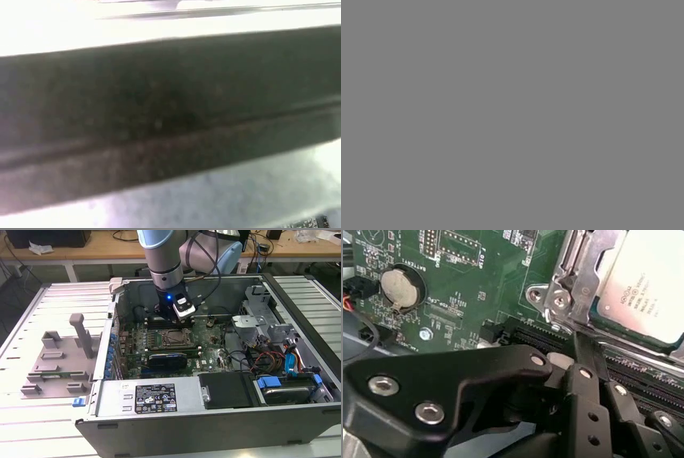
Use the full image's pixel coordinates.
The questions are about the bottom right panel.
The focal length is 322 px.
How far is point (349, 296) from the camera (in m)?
0.16
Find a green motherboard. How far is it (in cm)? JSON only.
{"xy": [472, 265], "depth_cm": 15.3}
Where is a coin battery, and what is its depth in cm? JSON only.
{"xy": [401, 287], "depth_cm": 16.1}
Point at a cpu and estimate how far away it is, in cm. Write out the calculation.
Position in the image: (673, 278)
Endpoints: (642, 333), (682, 230)
Size in the image = sqrt((682 - 642)^2 + (333 - 230)^2) = 110 px
Real size: about 4.4 cm
Depth = focal length * real size / size in the image = 322 * 4.4 / 110 = 12.9 cm
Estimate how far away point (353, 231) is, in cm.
15.7
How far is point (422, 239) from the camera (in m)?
0.15
